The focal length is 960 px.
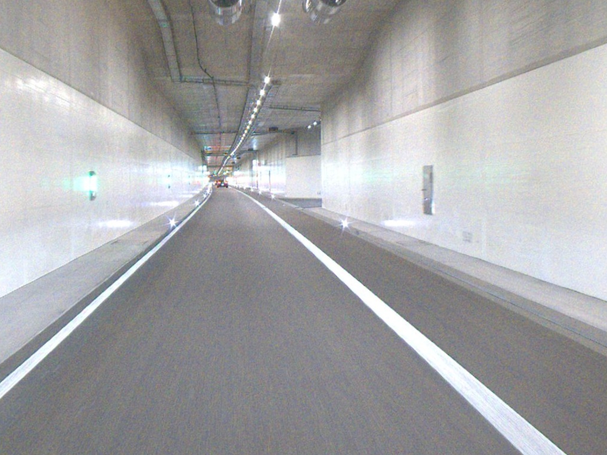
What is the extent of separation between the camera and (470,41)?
18.5 m

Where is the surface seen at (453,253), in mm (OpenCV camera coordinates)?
(2836, 466, 18436)

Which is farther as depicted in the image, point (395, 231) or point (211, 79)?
point (211, 79)

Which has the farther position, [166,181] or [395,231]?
[166,181]

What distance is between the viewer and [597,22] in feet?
39.7

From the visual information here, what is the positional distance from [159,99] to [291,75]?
6589 mm

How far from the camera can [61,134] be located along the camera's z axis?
16.1m

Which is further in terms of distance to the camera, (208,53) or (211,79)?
(211,79)

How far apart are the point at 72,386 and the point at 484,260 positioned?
11.0 meters

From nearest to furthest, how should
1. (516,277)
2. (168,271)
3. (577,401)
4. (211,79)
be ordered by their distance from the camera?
(577,401), (516,277), (168,271), (211,79)

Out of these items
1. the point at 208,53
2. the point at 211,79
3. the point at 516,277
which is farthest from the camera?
the point at 211,79

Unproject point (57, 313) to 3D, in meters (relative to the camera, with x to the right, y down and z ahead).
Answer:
(-2.72, 0.91, 10.57)

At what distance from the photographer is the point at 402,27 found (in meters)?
25.4

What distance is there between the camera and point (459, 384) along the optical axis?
7.24 metres

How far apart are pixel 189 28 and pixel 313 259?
13286 millimetres

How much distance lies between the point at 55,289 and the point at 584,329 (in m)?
6.76

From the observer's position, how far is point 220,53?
104 ft

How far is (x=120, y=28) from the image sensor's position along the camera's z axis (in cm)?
2505

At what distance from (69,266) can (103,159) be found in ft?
18.0

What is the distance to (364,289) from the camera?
1320 cm

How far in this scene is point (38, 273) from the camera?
14084mm

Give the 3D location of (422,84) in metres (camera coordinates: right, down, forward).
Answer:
(2.85, -3.28, 23.21)

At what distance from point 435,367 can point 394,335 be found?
1591mm
